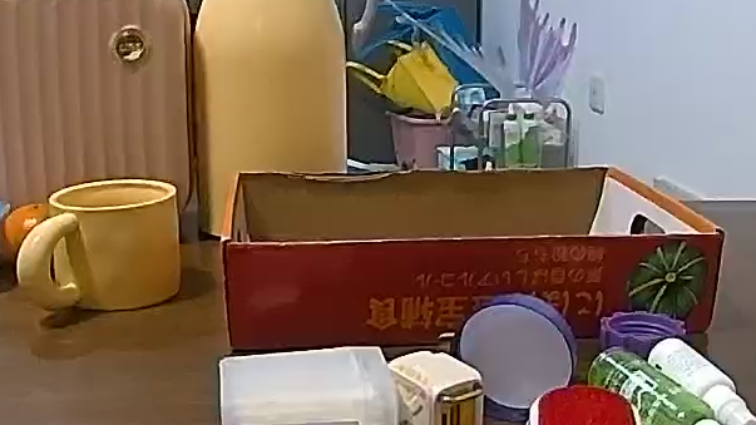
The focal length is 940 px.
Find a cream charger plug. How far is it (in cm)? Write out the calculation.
Pixel: (438, 420)
Opposite edges: (398, 410), (482, 397)
Size in pixels = √((482 − 398)² + (410 − 397)²) = 85 px
Physical size ≈ 4.2 cm
Distance = focal length × physical size / size in pixels = 940 × 4.2 / 85 = 46.4 cm
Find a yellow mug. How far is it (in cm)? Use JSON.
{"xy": [109, 248], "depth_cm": 64.5}
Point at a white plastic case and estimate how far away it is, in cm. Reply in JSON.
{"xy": [310, 408], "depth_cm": 43.2}
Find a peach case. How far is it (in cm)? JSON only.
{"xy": [21, 85], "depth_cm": 76.0}
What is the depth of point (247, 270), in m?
0.57
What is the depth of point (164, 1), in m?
0.76
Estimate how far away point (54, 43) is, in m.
0.76
